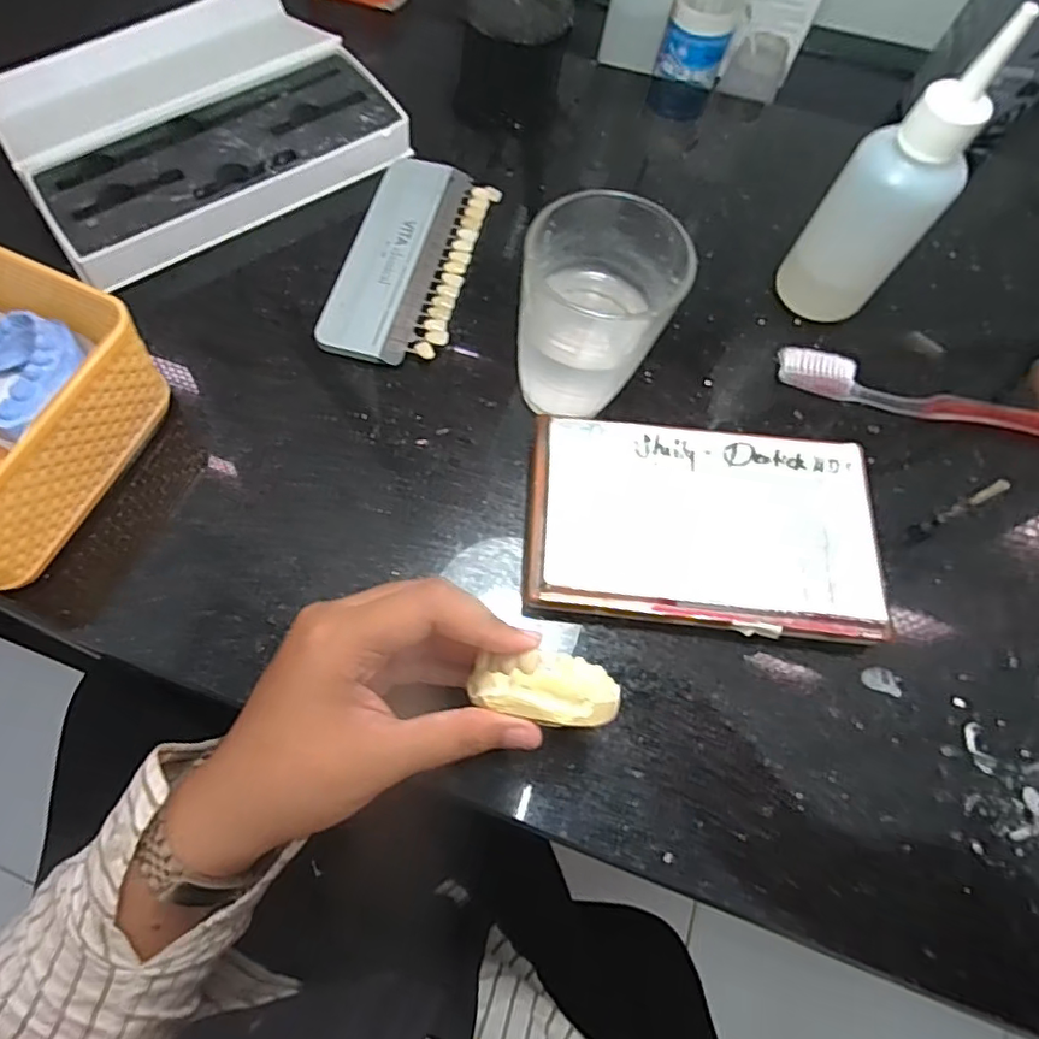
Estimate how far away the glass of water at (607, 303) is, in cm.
31.2
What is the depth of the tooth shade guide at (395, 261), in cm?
38.4
